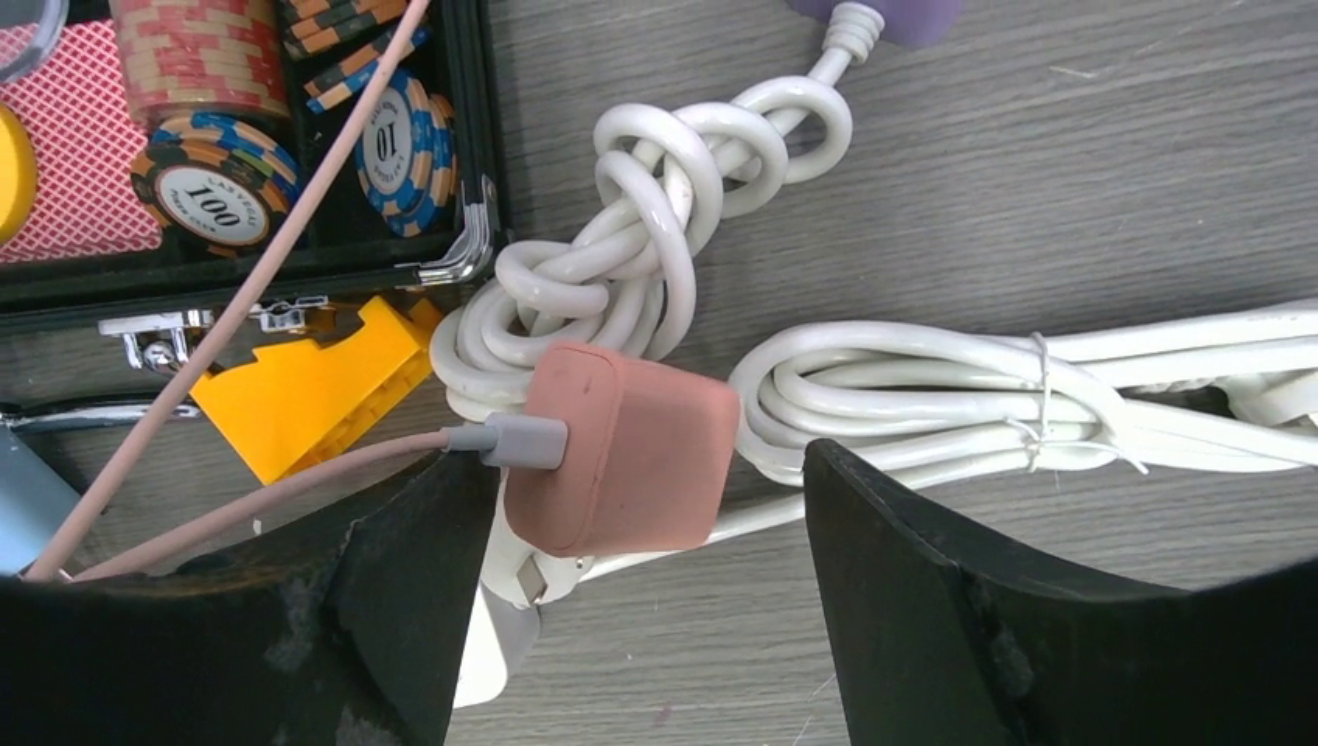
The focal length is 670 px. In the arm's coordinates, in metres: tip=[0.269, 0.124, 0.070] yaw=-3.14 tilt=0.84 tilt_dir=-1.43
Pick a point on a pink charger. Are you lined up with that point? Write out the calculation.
Pink charger: pixel (628, 498)
Going straight down, the gripper lands at: (648, 450)
Error right in the image ≈ -0.001 m
Error up in the image ≈ -0.007 m
Image right, in the arm's axes = (cos(yaw), sin(yaw)) = (cos(-3.14), sin(-3.14)) = (-1.000, -0.002)
Image up, in the arm's axes = (-sin(yaw), cos(yaw)) = (0.002, -1.000)
Move = error right × image right + error up × image up = -0.001 × (-1.000, -0.002) + (-0.007) × (0.002, -1.000) = (0.001, 0.007) m
Goal = tip + move = (0.269, 0.124) + (0.001, 0.007) = (0.270, 0.131) m
Distance to move = √(0.001² + 0.007²) = 0.007 m
Lined up (within 0.02 m)? 0.007 < 0.02, so yes
